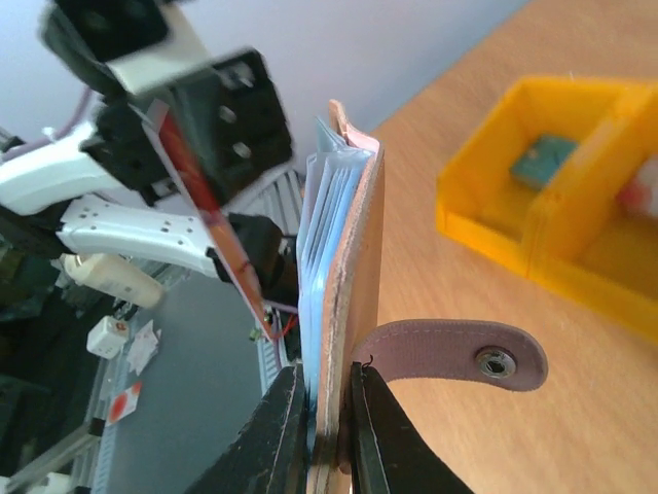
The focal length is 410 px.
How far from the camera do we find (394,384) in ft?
1.348

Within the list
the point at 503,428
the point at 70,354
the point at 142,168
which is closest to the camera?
the point at 142,168

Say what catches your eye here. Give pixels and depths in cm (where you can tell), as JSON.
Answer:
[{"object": "teal card", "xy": [542, 154], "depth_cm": 41.9}, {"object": "snap", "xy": [496, 362]}, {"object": "dark red card", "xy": [195, 185]}]

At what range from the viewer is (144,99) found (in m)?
0.203

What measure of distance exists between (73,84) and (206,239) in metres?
0.381

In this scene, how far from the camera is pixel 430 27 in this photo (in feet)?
2.239

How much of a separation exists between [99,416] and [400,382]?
2.069 ft

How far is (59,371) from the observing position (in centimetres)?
331.9

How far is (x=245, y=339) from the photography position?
60.1 centimetres

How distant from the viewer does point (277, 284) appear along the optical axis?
0.511 m

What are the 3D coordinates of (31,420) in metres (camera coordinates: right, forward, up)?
(-2.290, 3.107, -1.369)

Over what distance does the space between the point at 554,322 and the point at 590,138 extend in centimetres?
15.6

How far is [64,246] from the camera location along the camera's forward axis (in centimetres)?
48.9

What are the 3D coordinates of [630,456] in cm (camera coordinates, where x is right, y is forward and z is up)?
(20.5, 27.0, -14.3)

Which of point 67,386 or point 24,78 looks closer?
point 24,78

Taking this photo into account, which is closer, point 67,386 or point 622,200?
point 622,200

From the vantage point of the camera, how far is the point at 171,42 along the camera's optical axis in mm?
207

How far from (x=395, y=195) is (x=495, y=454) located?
0.343 meters
